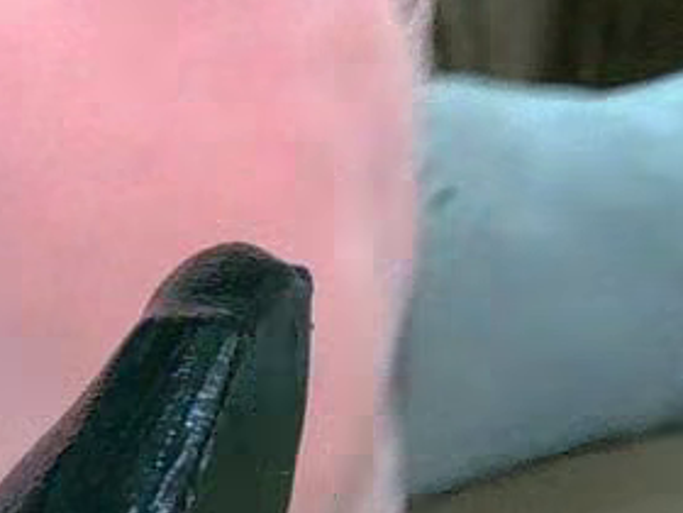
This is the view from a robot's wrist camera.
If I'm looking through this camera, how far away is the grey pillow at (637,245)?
Roughly 50.8 centimeters
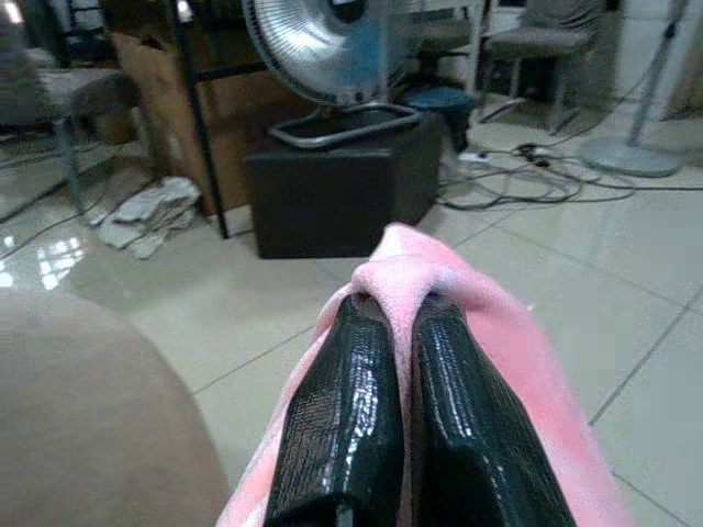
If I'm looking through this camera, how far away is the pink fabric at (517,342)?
Roughly 11.8 centimeters
